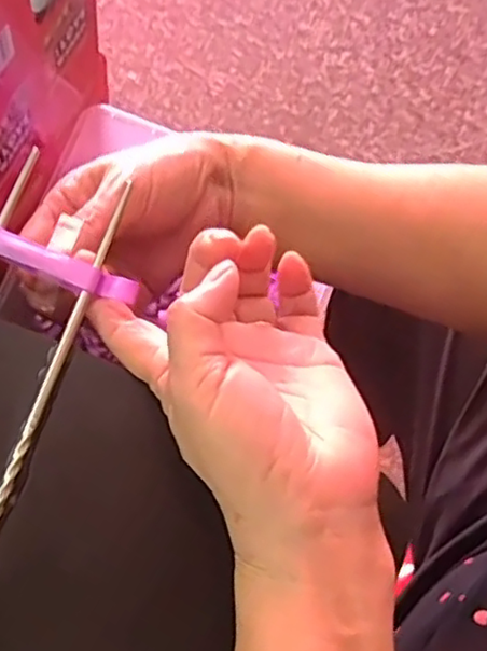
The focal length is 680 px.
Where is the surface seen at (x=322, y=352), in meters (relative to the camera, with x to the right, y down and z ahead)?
(0.032, 0.013, 0.294)

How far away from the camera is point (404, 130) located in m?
1.311

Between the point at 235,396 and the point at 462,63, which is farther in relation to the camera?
the point at 462,63

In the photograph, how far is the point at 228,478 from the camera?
0.775ft

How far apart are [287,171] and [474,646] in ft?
0.853

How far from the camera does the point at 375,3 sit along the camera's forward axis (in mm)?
1384

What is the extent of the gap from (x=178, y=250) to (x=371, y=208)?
0.102m

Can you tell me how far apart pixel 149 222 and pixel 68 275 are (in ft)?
0.211

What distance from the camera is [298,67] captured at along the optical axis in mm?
1312

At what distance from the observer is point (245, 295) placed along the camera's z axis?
1.011ft

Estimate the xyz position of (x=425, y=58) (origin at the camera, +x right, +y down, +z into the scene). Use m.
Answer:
(0.313, -0.459, 1.365)

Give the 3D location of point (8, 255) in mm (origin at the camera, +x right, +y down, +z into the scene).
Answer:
(-103, -30, 295)

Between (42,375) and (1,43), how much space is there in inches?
11.59

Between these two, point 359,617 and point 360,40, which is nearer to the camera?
point 359,617

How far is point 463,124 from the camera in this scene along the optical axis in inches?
52.27

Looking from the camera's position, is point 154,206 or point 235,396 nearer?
point 235,396

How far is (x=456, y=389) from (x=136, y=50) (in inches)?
38.23

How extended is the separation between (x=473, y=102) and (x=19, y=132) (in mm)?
987

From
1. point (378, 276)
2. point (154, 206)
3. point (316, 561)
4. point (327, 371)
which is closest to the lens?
point (316, 561)

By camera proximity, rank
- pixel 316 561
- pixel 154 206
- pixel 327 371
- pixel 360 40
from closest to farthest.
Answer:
pixel 316 561
pixel 327 371
pixel 154 206
pixel 360 40

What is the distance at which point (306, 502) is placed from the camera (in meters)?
0.233

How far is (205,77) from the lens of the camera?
127.6cm

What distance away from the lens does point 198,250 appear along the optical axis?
0.929 ft
